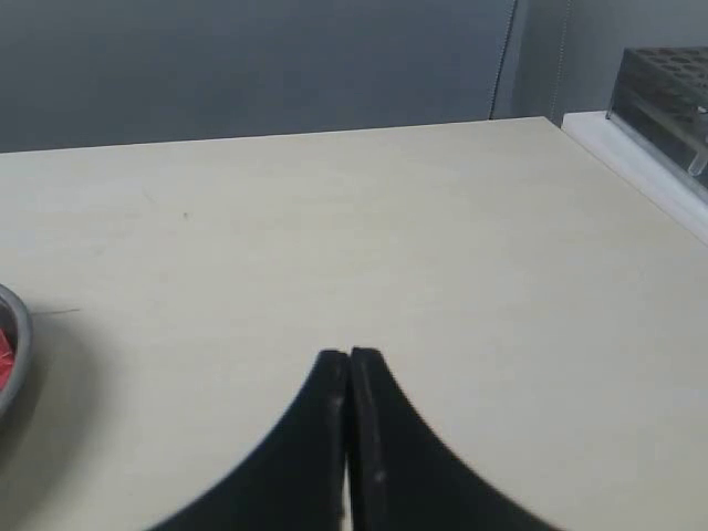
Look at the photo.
depth of the steel bowl seen at (20, 344)
Reply in plain English. -> About 32.8cm.
Compared with pixel (270, 232), is pixel (115, 147) closer to the camera? Answer yes or no. -> No.
Under 100cm from the camera, the dark rack seen at (669, 83)? Answer yes or no. -> Yes.
how far is the dark rack seen at (669, 83) from the steel bowl seen at (20, 344) in real life
Reply in plain English. -> ~63.3cm
